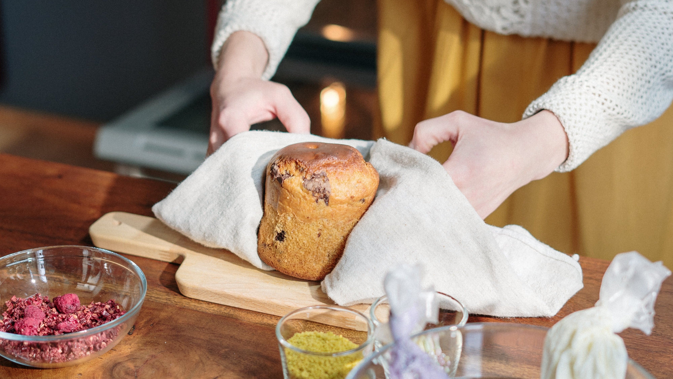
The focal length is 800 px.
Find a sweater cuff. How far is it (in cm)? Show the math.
Location: (577, 118)
Edge pixels: (556, 83), (596, 149)
Apparent size = √((596 - 556)² + (149 - 83)²) = 77 px
Real size ≈ 8.6 cm
Distance = focal length · real size / apparent size = 800 · 8.6 / 77 = 89.4 cm
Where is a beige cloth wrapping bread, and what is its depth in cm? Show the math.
Location: (384, 229)
Edge pixels: (186, 181), (579, 279)
Apparent size = √((579 - 186)² + (279 - 181)²) = 405 px
Real size ≈ 39.4 cm
Distance = focal length · real size / apparent size = 800 · 39.4 / 405 = 77.8 cm
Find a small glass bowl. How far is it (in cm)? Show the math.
Location: (445, 318)
Edge pixels: (373, 322), (466, 309)
Apparent size = √((466 - 373)² + (322 - 309)²) = 94 px
Real size ≈ 8.3 cm
Distance = focal length · real size / apparent size = 800 · 8.3 / 94 = 70.6 cm
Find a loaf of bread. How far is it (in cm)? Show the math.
Location: (312, 207)
Edge pixels: (283, 272), (340, 145)
Apparent size = √((340 - 283)² + (272 - 145)²) = 139 px
Real size ≈ 13.8 cm
Distance = focal length · real size / apparent size = 800 · 13.8 / 139 = 79.4 cm
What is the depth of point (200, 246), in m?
0.869
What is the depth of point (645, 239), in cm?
115.7
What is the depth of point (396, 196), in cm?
77.5
